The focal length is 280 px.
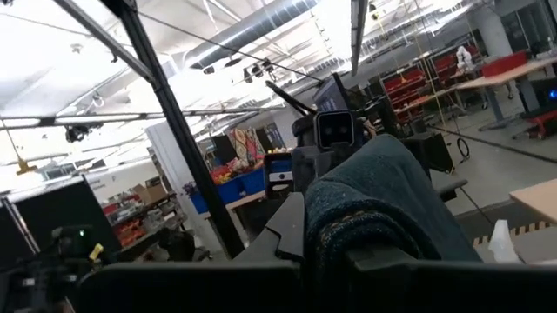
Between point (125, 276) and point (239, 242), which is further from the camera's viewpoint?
point (239, 242)

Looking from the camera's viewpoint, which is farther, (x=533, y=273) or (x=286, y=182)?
(x=286, y=182)

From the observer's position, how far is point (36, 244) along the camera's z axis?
6.820ft

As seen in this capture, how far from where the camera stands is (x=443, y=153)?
3501 mm

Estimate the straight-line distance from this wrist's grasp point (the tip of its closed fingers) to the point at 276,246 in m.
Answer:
0.05

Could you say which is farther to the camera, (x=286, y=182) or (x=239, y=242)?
(x=239, y=242)

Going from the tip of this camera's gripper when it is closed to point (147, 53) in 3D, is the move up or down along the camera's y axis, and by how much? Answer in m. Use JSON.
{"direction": "up", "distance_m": 0.273}

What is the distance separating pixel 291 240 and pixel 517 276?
43 millimetres

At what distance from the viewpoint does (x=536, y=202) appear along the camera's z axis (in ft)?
2.97

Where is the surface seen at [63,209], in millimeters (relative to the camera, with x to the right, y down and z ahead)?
(-1842, 417, 2315)

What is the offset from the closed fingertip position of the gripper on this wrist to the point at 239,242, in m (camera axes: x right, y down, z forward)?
(-0.121, 0.196, 0.612)

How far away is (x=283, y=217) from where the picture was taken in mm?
81

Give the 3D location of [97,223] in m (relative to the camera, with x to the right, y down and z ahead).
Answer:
(-1.704, 0.596, 2.551)

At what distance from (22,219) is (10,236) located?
0.13m

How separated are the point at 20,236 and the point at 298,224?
9.216 feet

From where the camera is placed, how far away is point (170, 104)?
680 mm

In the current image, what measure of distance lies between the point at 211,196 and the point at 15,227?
89.00 inches

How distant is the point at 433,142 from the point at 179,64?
3419 mm

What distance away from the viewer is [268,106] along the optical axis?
4.69 m

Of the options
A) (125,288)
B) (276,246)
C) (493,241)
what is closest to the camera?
(125,288)

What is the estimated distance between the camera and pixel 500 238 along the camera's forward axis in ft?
1.55

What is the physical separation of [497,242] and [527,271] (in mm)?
570

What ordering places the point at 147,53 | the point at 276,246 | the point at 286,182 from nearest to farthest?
the point at 276,246 → the point at 286,182 → the point at 147,53

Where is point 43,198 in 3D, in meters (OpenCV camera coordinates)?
(-1.918, 0.315, 2.216)

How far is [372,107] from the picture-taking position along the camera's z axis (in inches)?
58.41

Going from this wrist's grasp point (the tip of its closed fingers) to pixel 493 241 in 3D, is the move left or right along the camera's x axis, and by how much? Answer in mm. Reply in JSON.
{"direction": "right", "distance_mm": 355}

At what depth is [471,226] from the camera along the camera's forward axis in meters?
2.51
